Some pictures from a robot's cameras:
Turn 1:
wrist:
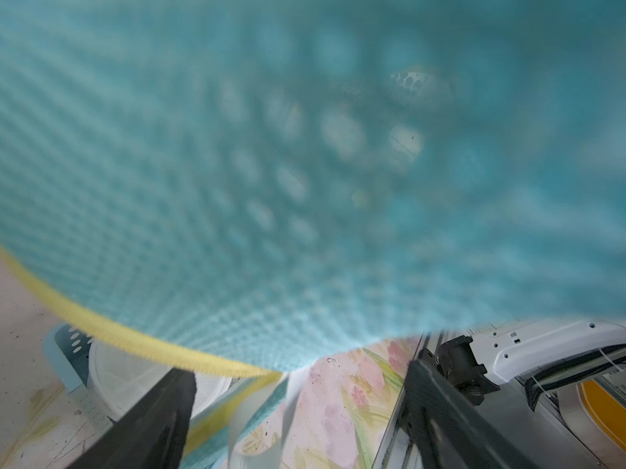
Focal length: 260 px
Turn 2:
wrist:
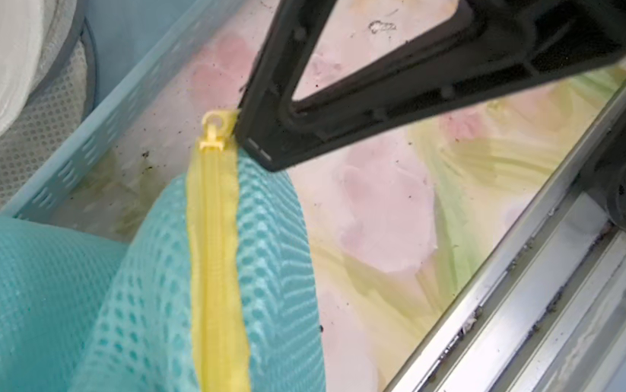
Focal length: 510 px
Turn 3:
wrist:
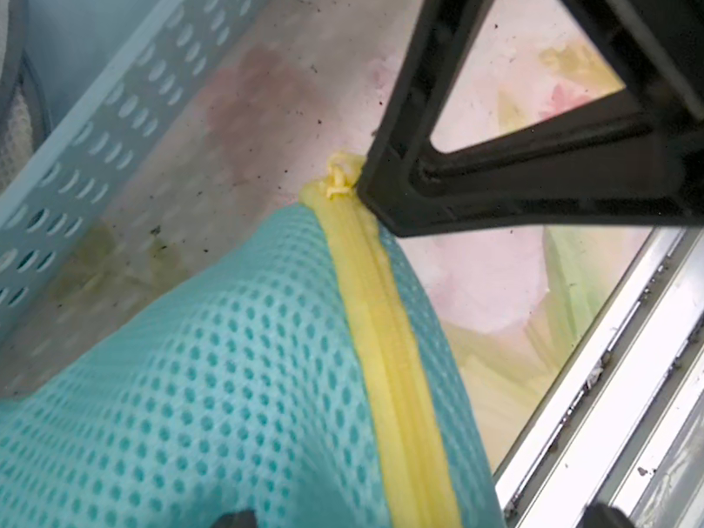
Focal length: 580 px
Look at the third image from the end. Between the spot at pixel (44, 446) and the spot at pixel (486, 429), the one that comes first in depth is the spot at pixel (486, 429).
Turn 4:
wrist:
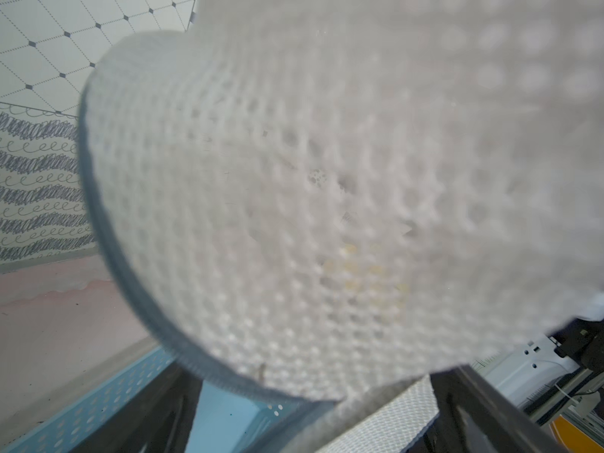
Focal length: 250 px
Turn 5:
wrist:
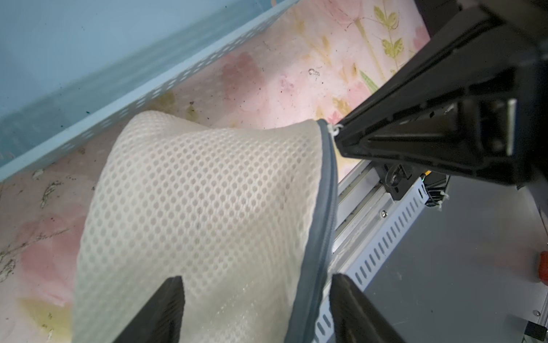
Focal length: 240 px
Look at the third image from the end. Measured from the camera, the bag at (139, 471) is 10 centimeters away.
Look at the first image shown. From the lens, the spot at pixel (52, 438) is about 27 centimeters away.
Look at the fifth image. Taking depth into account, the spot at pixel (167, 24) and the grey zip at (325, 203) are 23 centimeters apart.
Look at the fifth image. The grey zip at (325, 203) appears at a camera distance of 11 centimeters.
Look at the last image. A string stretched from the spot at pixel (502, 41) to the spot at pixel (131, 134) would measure 16 centimeters.
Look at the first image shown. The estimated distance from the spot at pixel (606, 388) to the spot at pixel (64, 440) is 122 centimeters.
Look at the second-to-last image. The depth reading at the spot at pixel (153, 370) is 39 centimeters.
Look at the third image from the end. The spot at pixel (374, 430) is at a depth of 10 centimeters.
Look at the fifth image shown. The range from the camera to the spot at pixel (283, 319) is 11 centimeters.
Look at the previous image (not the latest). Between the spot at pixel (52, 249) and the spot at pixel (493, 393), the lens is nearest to the spot at pixel (493, 393).
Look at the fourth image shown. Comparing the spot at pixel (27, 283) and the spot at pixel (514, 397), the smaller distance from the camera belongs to the spot at pixel (514, 397).
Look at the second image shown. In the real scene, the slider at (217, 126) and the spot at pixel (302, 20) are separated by 4 centimeters, point to point.
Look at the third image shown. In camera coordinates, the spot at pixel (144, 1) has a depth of 26 centimeters.
